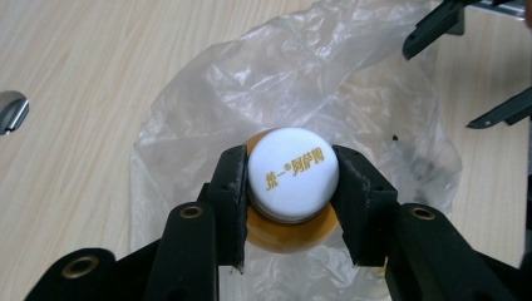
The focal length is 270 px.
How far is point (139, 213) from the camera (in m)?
0.248
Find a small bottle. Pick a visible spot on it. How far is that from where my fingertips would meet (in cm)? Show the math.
Where the fingertips would meet: pixel (289, 168), depth ≈ 11.4 cm
Small bottle: pixel (292, 162), depth ≈ 8.9 cm
Ahead = object depth - fingertip depth = 8.9 - 11.4 = -2.5 cm
Right of the fingertips ≈ -0.1 cm
Down from the fingertips ≈ -0.4 cm
Distance = sqrt(ahead^2 + right^2 + down^2) = sqrt((-2.5)^2 + (-0.1)^2 + (-0.4)^2) = 2.5 cm
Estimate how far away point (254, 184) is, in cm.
8.8
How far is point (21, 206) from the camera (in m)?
0.254
